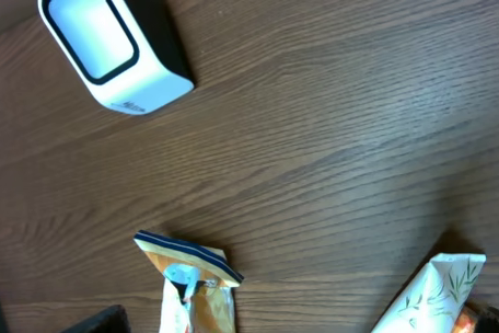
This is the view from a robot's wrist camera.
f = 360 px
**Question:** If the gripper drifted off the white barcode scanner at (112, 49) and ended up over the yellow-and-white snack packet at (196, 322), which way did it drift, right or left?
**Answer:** Right

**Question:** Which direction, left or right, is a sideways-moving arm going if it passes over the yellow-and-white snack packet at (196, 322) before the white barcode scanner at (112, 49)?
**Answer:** Left

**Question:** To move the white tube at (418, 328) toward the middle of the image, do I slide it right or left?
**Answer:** Left

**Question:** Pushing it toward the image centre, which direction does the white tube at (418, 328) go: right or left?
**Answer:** Left

